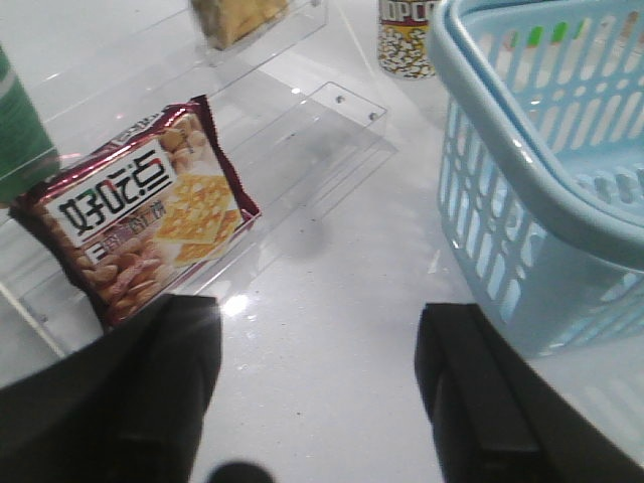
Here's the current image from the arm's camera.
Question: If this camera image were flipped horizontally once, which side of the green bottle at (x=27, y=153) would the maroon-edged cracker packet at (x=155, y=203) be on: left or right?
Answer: Left

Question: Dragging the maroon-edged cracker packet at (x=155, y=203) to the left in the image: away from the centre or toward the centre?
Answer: Away from the centre

